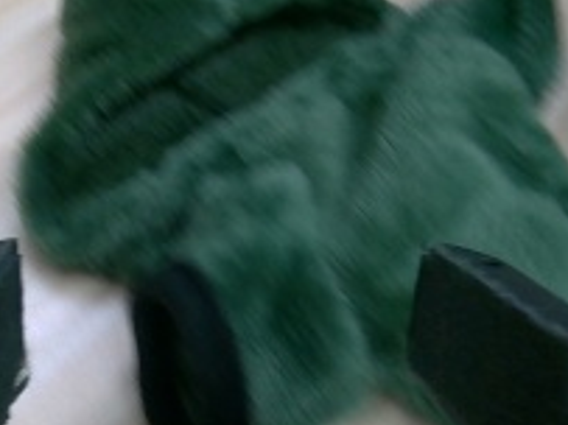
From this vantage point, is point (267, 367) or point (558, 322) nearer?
point (558, 322)

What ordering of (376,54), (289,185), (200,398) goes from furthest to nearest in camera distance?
(376,54) > (289,185) > (200,398)

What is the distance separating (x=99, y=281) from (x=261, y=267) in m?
0.053

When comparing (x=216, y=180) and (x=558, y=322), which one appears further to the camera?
(x=216, y=180)

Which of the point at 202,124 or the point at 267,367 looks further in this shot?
the point at 202,124

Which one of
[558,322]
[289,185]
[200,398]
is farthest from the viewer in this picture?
[289,185]

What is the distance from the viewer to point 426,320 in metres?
0.102

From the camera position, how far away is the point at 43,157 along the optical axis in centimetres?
16.0

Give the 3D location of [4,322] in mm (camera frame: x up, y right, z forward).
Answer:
(-16, -39, 80)

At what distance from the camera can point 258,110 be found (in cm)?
17.1

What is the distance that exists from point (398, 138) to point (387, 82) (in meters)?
0.020

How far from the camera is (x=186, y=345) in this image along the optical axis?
131 millimetres

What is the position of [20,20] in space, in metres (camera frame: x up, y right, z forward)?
(0.070, -0.094, 0.209)

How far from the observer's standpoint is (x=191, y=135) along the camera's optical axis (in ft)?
0.554

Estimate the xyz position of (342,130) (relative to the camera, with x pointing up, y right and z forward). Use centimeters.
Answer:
(2.2, 1.5, 17.2)

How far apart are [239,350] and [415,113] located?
0.259 feet

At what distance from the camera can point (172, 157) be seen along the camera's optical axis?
163 mm

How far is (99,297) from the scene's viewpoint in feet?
0.533

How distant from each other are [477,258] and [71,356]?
0.104 metres

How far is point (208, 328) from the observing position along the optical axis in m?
0.130

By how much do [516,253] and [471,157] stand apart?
0.084 feet

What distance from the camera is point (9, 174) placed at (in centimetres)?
17.5

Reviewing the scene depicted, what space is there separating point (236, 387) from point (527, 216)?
8.6 centimetres
